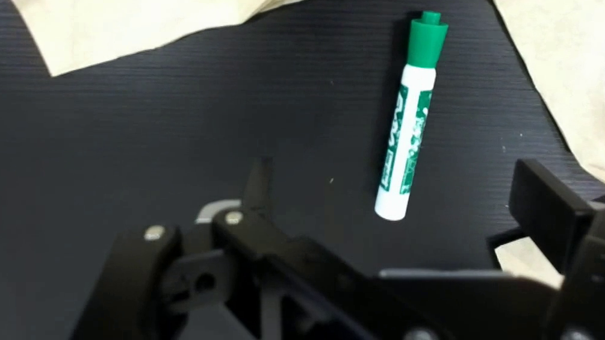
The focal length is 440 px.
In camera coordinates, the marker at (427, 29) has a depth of 0.21 metres.
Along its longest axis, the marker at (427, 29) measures 0.12 metres.
